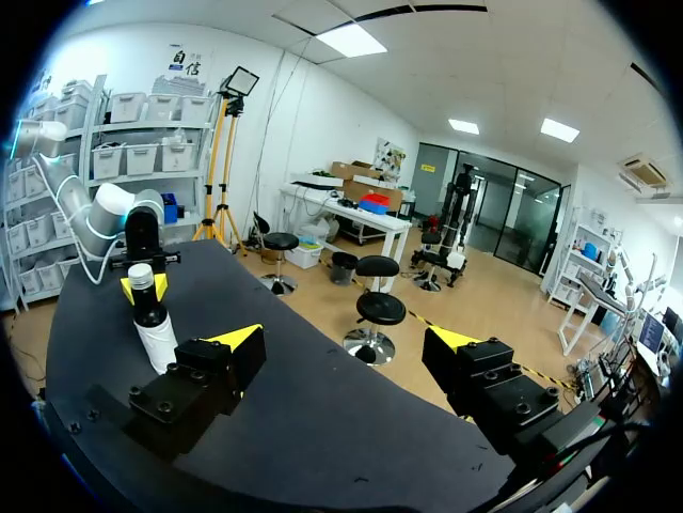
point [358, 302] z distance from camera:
1.38 m
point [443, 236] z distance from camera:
3.26 m
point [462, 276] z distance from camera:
3.26 m
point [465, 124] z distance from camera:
3.39 m
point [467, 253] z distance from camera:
4.64 m
